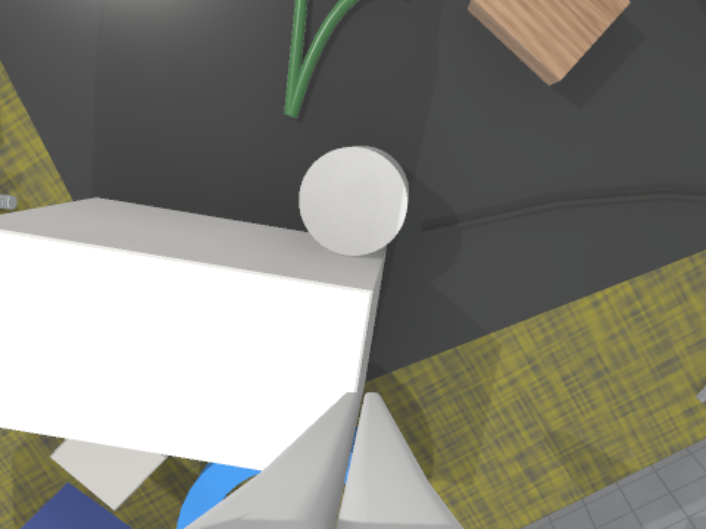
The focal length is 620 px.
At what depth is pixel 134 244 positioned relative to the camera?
196mm

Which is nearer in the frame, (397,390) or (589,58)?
(589,58)

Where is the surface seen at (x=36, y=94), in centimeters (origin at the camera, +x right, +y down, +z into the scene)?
(-12.9, -6.9, 26.5)

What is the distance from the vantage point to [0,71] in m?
0.264

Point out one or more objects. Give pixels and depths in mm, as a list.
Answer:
- box (158, 328): 191 mm
- block (547, 30): 219 mm
- cylinder (353, 200): 221 mm

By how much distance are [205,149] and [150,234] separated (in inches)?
2.40

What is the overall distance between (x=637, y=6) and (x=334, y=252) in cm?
15.0

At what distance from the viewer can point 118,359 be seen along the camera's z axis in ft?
0.637

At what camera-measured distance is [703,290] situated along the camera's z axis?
0.251 m

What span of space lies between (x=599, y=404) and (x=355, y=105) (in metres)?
0.166

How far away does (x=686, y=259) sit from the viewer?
25.0cm

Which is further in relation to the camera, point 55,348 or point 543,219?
point 543,219

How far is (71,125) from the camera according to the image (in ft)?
0.871

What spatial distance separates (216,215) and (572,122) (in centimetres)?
15.1

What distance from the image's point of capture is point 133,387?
196 mm

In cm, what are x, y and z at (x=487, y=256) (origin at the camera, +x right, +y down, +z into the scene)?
(5.7, -0.3, 25.8)

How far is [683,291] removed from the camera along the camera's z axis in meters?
0.252
